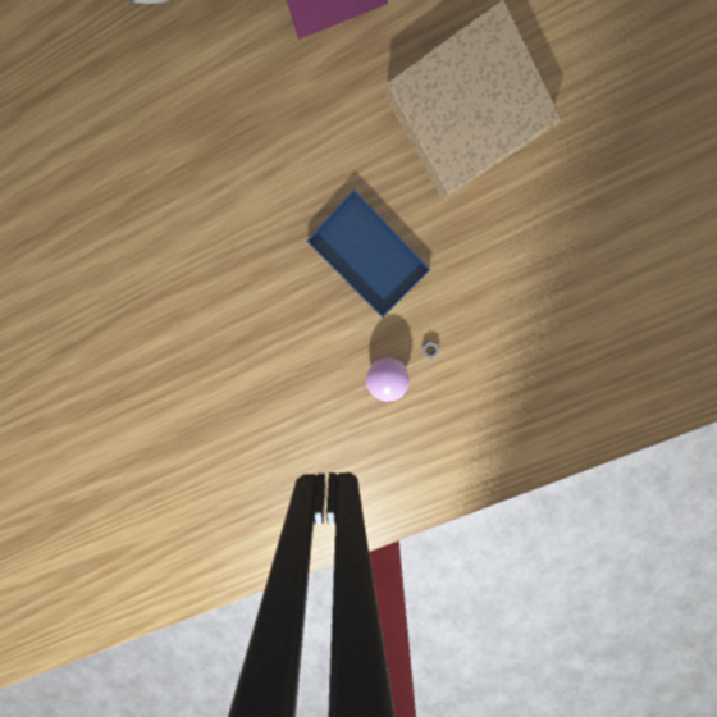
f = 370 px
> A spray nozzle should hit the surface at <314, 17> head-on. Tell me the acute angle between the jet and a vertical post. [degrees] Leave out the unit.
70
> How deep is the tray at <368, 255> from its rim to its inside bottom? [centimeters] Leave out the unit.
1
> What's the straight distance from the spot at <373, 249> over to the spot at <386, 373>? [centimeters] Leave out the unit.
10
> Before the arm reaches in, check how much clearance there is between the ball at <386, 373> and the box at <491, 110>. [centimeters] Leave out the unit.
13
